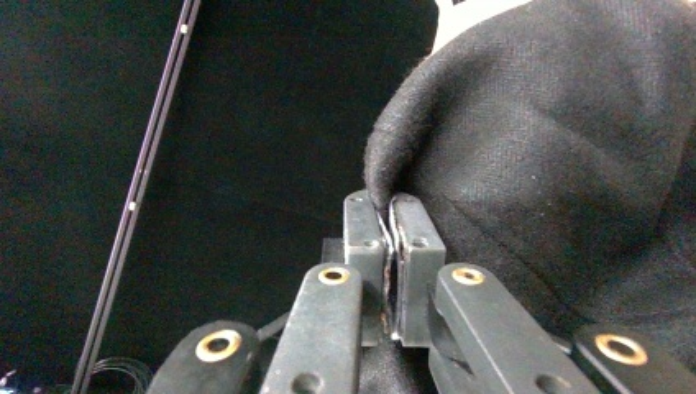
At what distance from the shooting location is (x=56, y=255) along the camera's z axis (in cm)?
102.0

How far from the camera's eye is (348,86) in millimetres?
1209

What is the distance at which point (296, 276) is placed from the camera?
1.337 m

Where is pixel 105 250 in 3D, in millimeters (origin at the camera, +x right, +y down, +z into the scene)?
(-723, 157, 1062)

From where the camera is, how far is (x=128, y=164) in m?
1.023

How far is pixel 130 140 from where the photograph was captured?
39.67 inches

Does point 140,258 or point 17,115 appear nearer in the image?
point 17,115

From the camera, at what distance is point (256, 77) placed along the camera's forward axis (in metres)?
1.101

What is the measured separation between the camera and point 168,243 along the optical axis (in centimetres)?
113.7

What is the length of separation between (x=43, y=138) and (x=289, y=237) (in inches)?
29.69

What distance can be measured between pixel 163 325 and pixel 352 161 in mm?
863

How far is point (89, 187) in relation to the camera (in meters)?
1.003

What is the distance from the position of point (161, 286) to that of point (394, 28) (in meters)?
1.164

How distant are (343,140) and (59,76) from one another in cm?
81.6

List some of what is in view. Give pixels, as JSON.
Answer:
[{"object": "black cloth bag", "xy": [560, 164]}]

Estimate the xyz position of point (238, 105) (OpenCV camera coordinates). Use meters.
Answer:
(-0.334, -0.286, 1.103)

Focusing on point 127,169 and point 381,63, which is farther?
point 381,63

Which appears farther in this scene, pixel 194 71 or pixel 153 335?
pixel 153 335
